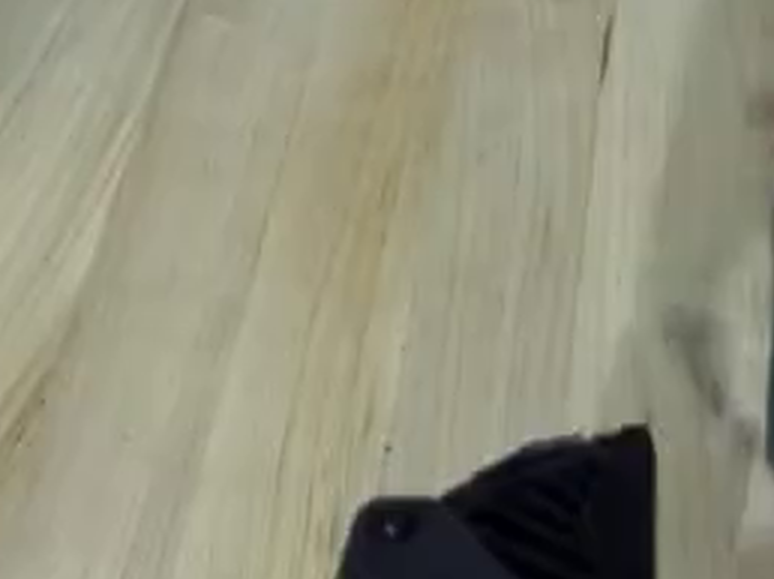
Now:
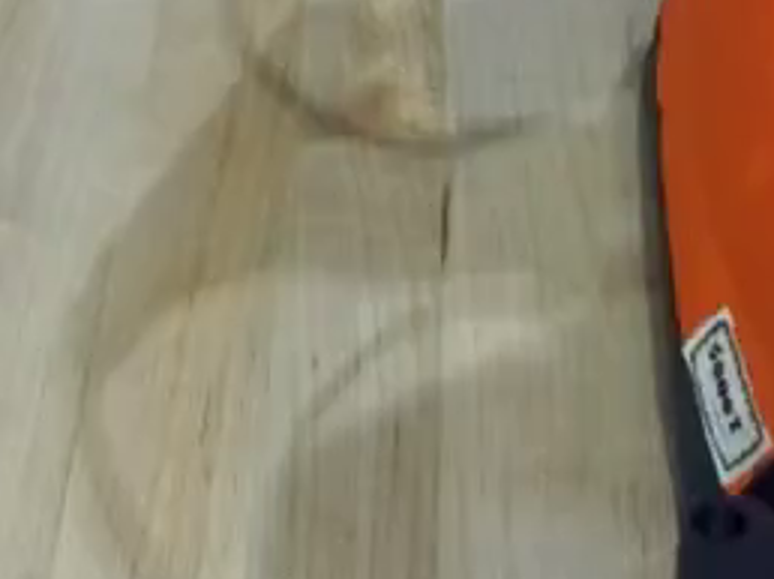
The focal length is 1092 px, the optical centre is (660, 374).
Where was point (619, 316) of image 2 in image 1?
[758, 142]
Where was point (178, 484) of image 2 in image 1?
[356, 244]
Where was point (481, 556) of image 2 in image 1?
[613, 331]
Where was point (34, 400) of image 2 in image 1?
[241, 165]
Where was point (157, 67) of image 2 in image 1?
out of view
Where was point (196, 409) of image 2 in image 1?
[376, 185]
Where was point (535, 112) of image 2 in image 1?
out of view
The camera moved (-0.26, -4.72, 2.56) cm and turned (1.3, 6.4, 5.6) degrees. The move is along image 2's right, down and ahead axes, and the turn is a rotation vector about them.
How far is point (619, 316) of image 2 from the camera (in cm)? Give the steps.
Match in image 1: (758, 142)
Lens distortion: small
Corrected for the turn = (758, 142) rotated by (-1.3, -6.4, -5.6) degrees = (614, 166)
Disparity in y = 166 - 316 = -150 px
Pixels from centre = 166 - 374 = -208 px
Depth = (focal length * move down - pixels from centre * move ahead) / disparity = (1092 * (-4.72) - (-208) * 2.56) / (-150) = (-5154.24 - (-532.48)) / (-150) = -4621.76 / (-150) = 30.8 cm
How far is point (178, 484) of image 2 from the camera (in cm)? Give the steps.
Match in image 1: (356, 244)
Lens distortion: small
Corrected for the turn = (356, 244) rotated by (-1.3, -6.4, -5.6) degrees = (210, 302)
Disparity in y = 302 - 484 = -182 px
Pixels from centre = 302 - 374 = -72 px
Depth = (focal length * move down - pixels from centre * move ahead) / disparity = (1092 * (-4.72) - (-72) * 2.56) / (-182) = (-5154.24 - (-184.32)) / (-182) = -4969.92 / (-182) = 27.3 cm
